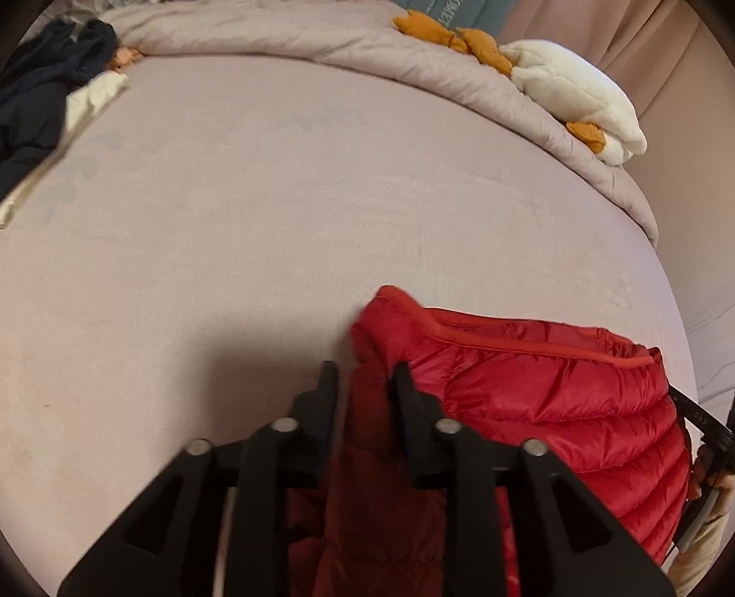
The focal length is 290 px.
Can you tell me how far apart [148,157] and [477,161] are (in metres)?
0.370

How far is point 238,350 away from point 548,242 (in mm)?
325

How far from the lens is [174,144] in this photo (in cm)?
19.8

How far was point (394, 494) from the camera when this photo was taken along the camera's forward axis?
8.3 cm

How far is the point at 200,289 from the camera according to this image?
5.97 inches

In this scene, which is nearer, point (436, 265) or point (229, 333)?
point (229, 333)

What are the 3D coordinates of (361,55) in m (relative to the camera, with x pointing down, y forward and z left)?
(-0.402, 0.353, 0.010)

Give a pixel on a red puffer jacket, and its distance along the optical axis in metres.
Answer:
(531, 395), 0.134 metres

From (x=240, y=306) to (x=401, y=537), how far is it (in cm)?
14.0

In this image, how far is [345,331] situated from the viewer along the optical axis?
169mm

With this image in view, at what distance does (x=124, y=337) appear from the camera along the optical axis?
0.122 meters

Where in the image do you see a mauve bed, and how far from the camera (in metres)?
(282,216), 0.193 metres

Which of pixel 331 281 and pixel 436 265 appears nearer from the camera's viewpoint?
pixel 331 281

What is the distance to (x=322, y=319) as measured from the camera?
0.548ft

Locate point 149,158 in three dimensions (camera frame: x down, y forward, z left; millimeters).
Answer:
(-127, 184, 199)

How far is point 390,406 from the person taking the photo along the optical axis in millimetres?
99

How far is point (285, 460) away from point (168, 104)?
386 millimetres

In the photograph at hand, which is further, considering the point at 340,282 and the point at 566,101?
the point at 566,101

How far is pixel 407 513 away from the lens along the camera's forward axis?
0.079 meters
